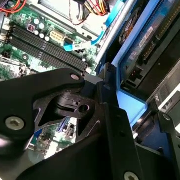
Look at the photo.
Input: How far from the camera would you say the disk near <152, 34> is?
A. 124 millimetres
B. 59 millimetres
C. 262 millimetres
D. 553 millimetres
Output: A
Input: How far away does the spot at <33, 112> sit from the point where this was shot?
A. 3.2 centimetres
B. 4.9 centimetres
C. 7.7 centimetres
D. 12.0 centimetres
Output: C
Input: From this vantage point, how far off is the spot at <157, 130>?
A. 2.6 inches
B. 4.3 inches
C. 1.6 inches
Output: B
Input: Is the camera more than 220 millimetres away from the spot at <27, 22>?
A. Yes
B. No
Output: A
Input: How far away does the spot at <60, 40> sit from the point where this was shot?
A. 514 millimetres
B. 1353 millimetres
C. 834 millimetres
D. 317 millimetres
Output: D
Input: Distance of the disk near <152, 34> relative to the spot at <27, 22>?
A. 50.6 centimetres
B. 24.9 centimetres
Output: B
